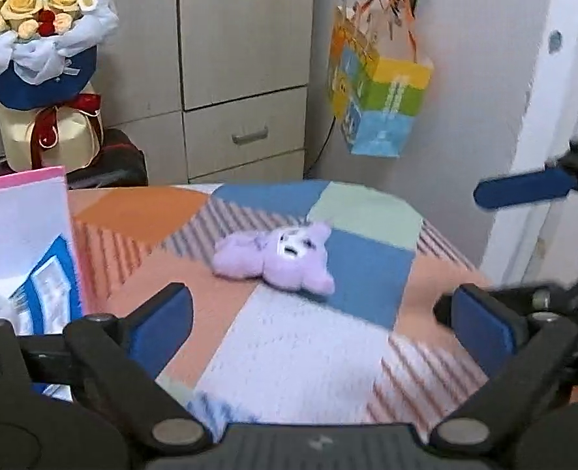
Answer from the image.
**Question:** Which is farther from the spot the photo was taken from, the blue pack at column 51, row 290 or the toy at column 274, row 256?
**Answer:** The toy

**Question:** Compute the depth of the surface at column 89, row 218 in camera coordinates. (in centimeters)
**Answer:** 51.7 centimetres

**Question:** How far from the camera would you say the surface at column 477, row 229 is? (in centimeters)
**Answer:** 82.4 centimetres

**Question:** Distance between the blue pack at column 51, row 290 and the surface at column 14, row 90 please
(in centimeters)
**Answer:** 44.2 centimetres

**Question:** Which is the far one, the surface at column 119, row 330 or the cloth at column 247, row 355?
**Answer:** The cloth at column 247, row 355

